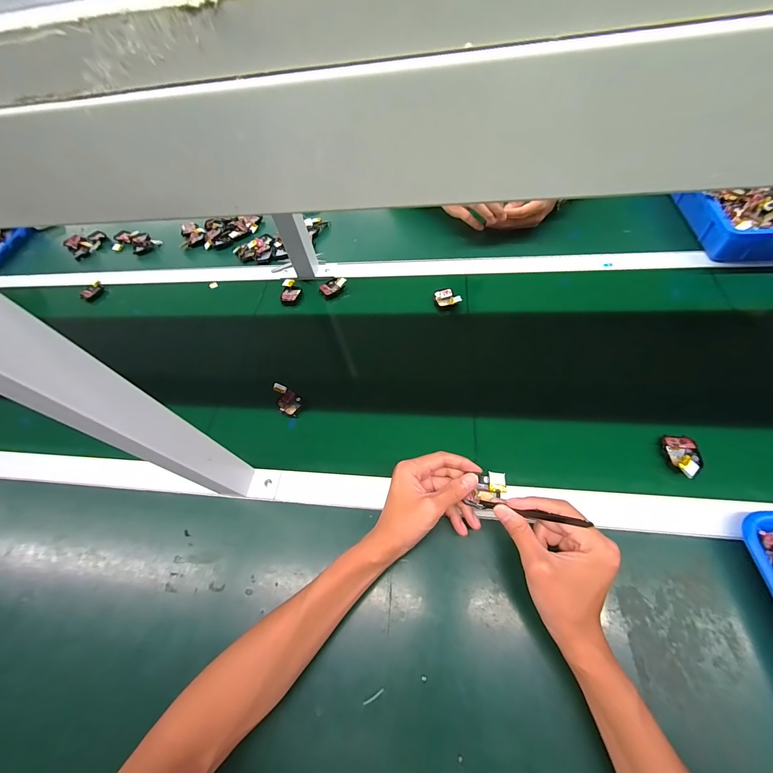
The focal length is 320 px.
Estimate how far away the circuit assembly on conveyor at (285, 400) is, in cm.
51.1
